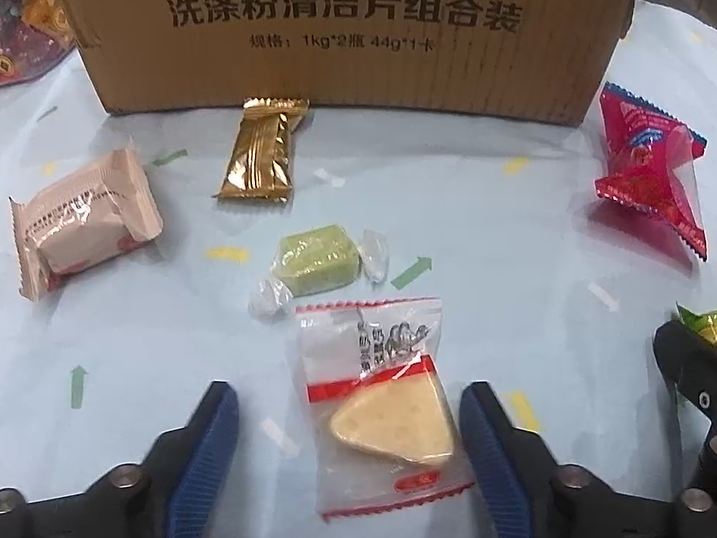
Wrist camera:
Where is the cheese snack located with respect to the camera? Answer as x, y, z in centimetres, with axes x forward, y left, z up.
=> (11.7, -0.9, -3.5)
